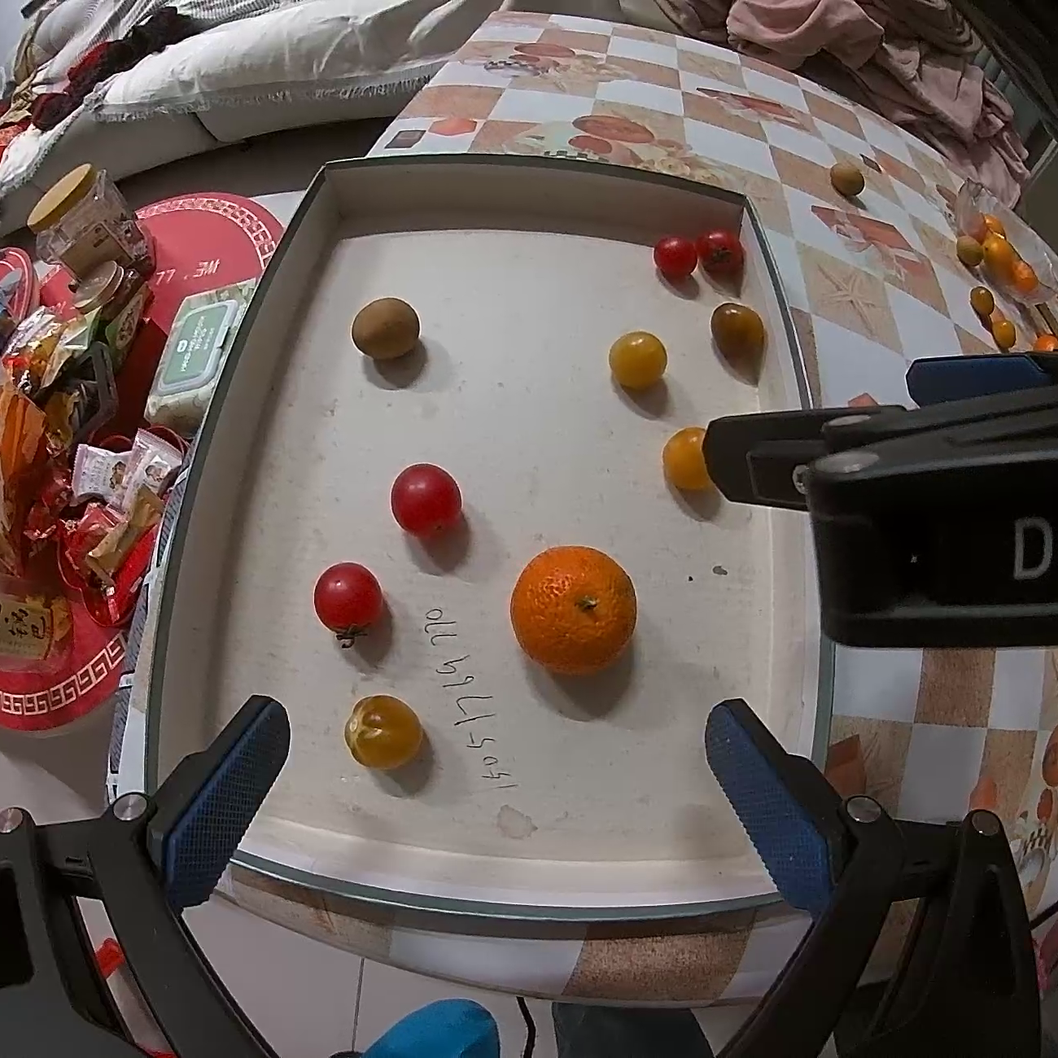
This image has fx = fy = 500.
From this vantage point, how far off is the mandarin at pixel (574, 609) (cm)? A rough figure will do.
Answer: It's about 13 cm away.
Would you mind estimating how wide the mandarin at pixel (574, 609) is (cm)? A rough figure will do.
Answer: The mandarin at pixel (574, 609): about 4 cm.
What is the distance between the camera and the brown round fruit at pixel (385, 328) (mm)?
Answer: 168 mm, roughly.
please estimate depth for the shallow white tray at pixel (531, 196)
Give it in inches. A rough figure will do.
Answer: Roughly 8 in.
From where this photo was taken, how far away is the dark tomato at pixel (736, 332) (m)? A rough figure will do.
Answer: Its depth is about 0.17 m.
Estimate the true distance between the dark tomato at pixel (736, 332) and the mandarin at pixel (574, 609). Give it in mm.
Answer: Roughly 137 mm.
